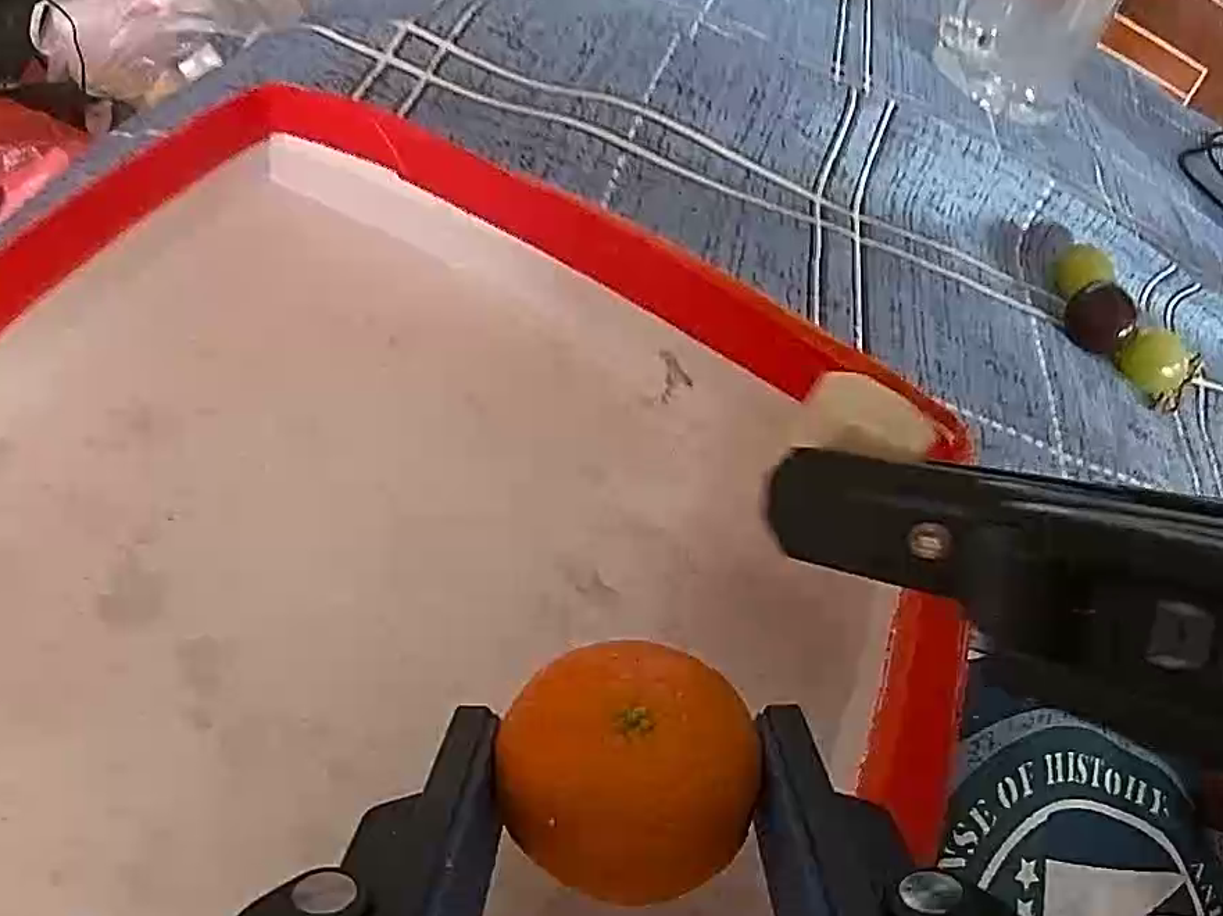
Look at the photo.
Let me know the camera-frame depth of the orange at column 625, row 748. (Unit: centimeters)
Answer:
~9.9 cm
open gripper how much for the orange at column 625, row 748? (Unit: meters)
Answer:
~0.033 m
